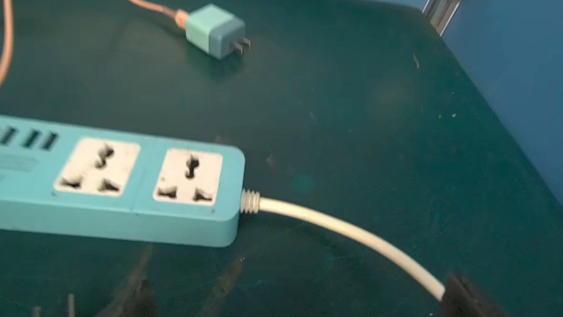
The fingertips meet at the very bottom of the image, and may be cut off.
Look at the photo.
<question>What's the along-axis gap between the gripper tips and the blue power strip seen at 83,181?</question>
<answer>8.0 cm.</answer>
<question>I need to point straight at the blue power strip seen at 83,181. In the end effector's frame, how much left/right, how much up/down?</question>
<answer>Left by 11.8 cm and down by 2.0 cm.</answer>
